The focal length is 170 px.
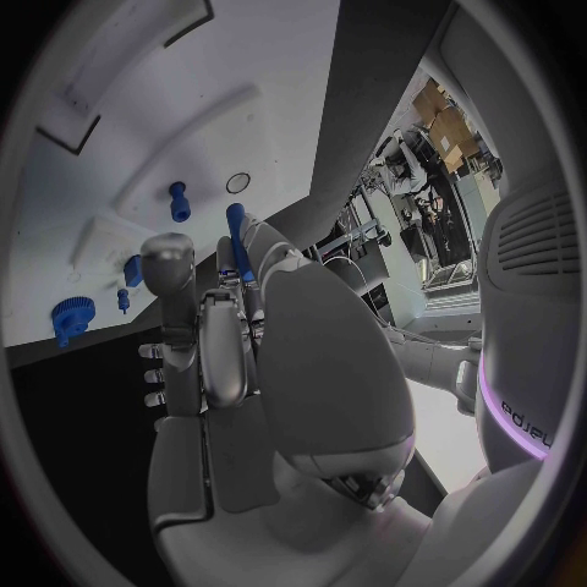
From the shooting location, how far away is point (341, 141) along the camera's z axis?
0.149 metres

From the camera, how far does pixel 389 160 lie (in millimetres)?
1968

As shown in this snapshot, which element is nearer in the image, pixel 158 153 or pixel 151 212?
pixel 158 153

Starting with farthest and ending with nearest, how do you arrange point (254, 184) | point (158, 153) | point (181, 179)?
point (254, 184)
point (181, 179)
point (158, 153)

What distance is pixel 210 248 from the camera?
212mm

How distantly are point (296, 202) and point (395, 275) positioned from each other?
10.884ft

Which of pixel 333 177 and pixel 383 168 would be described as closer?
pixel 333 177

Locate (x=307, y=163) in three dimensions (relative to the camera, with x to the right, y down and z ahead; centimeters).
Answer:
(2.0, -11.4, 15.9)

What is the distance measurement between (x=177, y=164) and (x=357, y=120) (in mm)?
167

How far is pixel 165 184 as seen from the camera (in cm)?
8.2

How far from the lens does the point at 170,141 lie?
62 mm

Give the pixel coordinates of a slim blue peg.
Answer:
(235,240)

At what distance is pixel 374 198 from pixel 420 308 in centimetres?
208.1

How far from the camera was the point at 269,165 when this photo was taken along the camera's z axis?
0.434 feet

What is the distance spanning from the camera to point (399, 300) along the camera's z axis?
9.500 ft

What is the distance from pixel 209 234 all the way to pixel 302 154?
124 millimetres

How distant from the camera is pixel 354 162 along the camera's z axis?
0.200m

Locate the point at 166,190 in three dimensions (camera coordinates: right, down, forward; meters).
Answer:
(-0.084, -0.057, 0.087)
